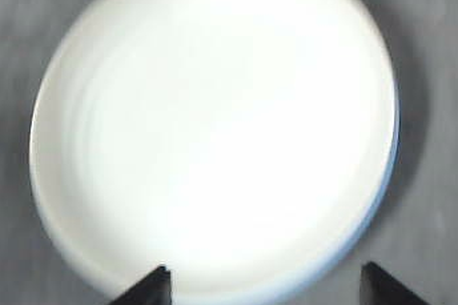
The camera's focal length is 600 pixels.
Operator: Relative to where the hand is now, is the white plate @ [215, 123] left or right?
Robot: left
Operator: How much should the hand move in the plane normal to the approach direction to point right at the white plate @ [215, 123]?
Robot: left: 0.028 m / down: 0.042 m
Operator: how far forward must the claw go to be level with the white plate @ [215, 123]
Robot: about 0.219 m
